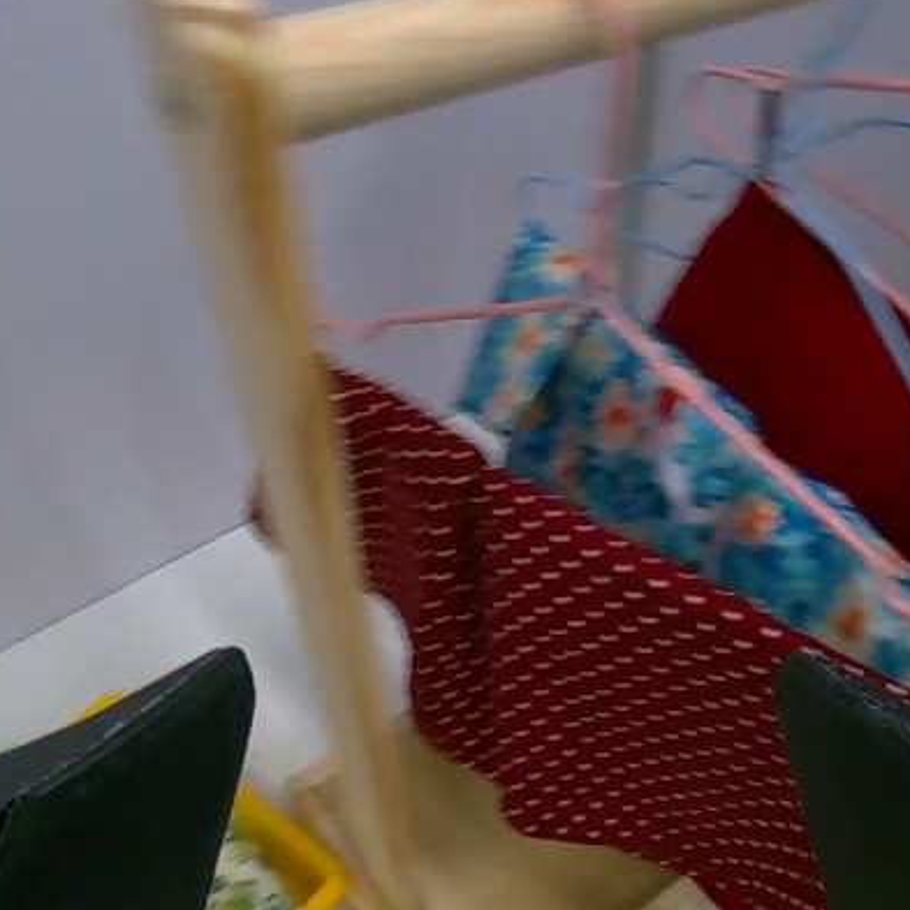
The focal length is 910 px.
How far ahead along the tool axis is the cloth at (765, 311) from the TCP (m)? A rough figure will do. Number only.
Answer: 0.33
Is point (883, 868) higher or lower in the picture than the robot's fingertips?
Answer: lower
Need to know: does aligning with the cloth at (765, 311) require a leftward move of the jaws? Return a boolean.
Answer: false
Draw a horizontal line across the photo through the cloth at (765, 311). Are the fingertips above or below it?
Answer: below
